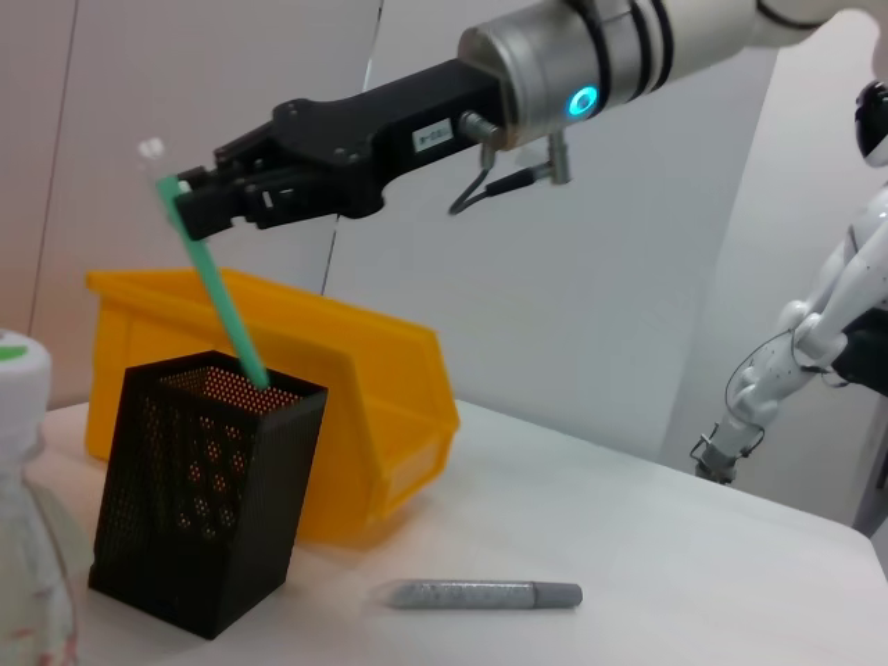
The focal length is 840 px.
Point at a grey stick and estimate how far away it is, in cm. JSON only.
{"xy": [479, 595], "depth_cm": 46.7}
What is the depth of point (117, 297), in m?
0.514
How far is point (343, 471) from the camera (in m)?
0.484
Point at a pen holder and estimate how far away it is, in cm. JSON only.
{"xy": [210, 486], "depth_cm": 37.9}
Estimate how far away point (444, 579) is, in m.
0.498
